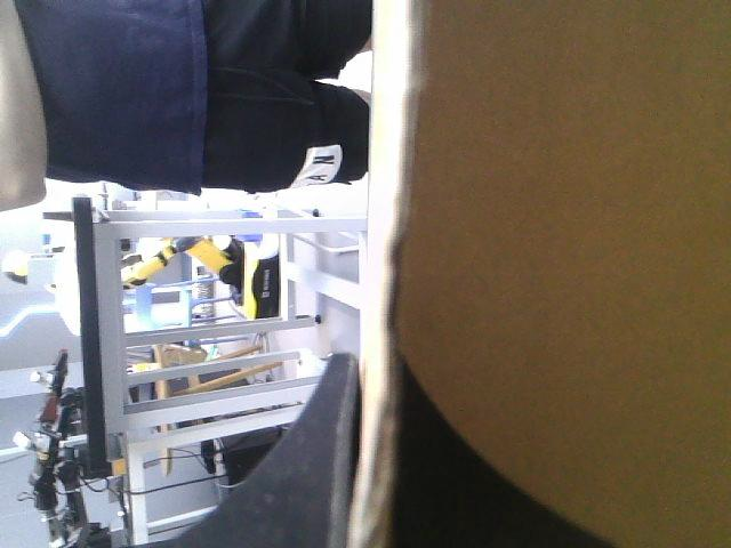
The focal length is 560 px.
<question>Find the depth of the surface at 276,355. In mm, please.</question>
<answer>3375 mm</answer>
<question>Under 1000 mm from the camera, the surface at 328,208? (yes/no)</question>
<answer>No</answer>
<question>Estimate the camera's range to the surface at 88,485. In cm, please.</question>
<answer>200.8 cm</answer>
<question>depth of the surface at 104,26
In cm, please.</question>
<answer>86.2 cm</answer>
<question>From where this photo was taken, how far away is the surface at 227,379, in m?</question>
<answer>3.514 m</answer>
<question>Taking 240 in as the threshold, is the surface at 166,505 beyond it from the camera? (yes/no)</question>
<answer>No</answer>
